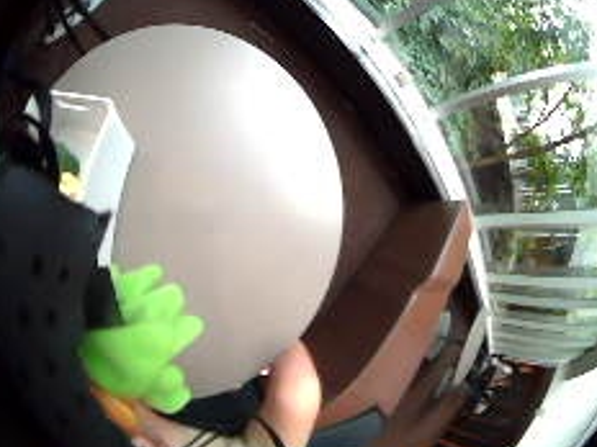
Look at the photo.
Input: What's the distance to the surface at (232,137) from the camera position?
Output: ~39.3 cm.
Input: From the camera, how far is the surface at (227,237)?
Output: ~40.1 cm.
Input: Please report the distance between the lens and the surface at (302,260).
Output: ~47.7 cm.
